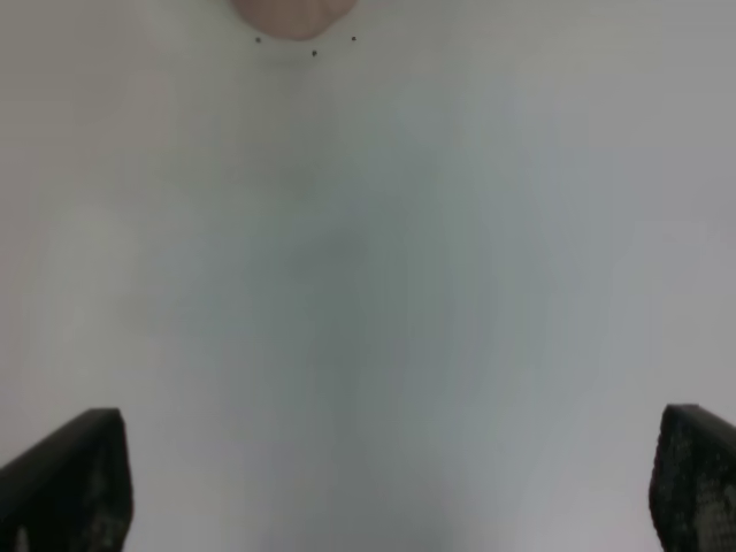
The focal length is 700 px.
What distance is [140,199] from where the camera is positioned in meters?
0.349

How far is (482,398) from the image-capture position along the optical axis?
1.121 feet

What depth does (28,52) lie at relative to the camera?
35.6cm

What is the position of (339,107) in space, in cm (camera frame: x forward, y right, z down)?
(35.3, -1.5, -8.5)

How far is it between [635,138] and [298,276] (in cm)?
18.1

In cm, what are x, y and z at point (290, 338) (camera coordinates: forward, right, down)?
(34.4, -3.9, 3.0)

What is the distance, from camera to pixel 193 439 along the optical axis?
1.117ft

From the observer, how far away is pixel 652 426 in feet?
1.119

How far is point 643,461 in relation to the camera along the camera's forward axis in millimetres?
340

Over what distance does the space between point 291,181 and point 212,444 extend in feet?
0.441

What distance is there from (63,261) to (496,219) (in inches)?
8.42

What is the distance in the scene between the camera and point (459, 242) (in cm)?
34.7

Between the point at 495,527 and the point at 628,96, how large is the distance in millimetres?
222

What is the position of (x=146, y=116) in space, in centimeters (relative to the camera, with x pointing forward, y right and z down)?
(35.3, -11.2, -8.0)

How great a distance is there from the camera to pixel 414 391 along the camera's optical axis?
342mm

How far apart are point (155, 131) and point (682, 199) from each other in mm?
263

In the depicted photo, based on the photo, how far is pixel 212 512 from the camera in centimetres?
33.9

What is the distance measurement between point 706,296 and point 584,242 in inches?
2.52
